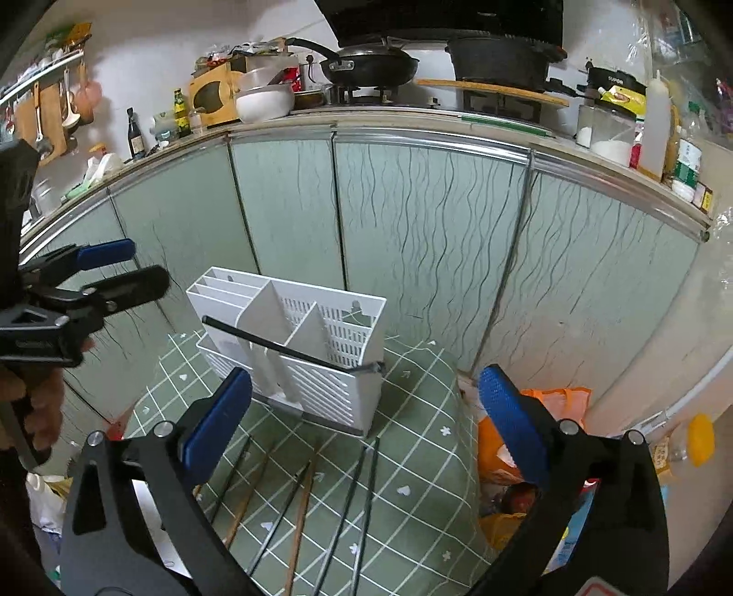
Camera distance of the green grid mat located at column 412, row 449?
33.0 cm
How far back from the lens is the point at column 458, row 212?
56.1 cm
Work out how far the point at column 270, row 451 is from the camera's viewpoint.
32.7 cm
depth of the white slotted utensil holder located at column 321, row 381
26.6 cm
